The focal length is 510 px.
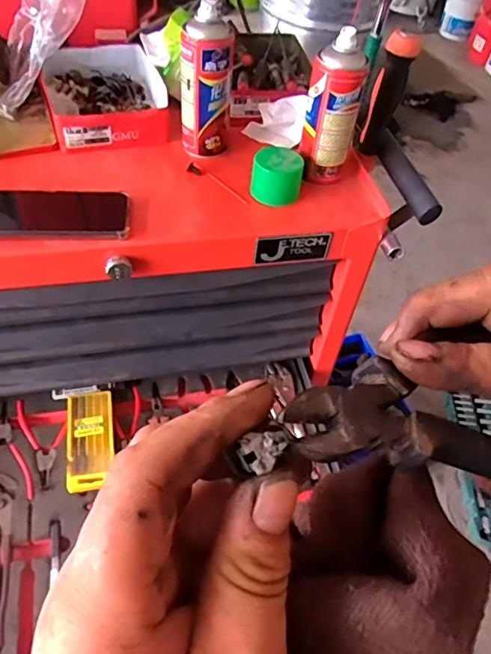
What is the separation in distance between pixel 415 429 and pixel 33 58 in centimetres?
75.7

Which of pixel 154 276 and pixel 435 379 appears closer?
pixel 435 379

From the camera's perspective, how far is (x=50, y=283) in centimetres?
60.3

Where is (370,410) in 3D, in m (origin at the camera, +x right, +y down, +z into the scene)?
(0.041, 0.027, 0.168)

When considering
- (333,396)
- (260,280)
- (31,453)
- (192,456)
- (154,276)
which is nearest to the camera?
(192,456)

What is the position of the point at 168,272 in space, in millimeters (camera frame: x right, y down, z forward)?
(-95, -67, 633)

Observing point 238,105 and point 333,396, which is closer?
point 333,396

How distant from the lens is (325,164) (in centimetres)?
66.1

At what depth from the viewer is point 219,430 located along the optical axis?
0.469ft

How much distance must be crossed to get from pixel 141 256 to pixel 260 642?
522 mm

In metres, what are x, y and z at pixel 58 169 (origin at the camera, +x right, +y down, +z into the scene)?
(-0.243, -0.205, 0.664)

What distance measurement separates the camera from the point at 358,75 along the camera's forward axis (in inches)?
22.97

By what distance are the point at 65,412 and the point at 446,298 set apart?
28.74 inches

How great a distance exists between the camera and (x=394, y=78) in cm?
66.0

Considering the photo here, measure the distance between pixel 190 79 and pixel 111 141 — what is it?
0.140 m

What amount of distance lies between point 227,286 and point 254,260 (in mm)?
68

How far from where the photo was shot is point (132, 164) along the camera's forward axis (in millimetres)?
680

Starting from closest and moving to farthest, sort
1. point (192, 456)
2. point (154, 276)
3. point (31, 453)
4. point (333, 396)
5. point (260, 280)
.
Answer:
1. point (192, 456)
2. point (333, 396)
3. point (154, 276)
4. point (260, 280)
5. point (31, 453)

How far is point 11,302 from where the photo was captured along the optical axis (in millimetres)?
617

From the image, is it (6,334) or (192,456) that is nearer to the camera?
(192,456)

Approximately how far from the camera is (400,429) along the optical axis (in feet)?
0.556

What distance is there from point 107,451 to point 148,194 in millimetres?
390

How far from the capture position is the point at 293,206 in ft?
2.177
